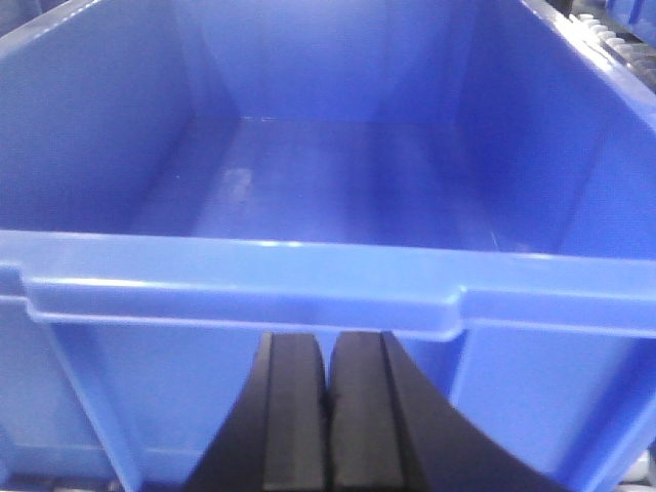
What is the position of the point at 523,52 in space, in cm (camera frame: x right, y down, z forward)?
(14.9, -13.4, 39.0)

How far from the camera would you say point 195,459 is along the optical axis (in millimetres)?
240

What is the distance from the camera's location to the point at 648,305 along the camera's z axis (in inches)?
5.38

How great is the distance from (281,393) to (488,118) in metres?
0.43

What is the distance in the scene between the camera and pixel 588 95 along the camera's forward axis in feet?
0.93

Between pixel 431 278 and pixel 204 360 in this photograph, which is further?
pixel 204 360

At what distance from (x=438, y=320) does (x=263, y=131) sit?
0.47 metres

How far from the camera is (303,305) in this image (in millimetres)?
136

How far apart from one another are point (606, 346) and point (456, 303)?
0.06m

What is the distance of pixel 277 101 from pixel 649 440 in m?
0.49

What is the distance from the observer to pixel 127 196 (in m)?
0.43

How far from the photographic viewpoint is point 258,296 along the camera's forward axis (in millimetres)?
136

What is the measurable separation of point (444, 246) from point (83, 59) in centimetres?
30.2

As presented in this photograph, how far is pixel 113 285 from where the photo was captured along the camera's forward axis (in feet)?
0.45

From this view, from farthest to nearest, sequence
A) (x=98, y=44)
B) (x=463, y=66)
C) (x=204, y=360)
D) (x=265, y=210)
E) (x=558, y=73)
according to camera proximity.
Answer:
(x=463, y=66)
(x=265, y=210)
(x=98, y=44)
(x=558, y=73)
(x=204, y=360)

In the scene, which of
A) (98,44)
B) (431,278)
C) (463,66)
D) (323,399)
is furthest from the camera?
(463,66)

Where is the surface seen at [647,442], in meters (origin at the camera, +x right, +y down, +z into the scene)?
(0.123, 0.082, 0.196)

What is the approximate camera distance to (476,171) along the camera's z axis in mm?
500

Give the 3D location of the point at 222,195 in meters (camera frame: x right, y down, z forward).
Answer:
(-0.097, -0.032, 0.472)

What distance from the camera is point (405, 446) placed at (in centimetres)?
7.4

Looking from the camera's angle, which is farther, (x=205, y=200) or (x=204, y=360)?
(x=205, y=200)

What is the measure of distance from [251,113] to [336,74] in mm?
110

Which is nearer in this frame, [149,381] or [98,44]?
[149,381]
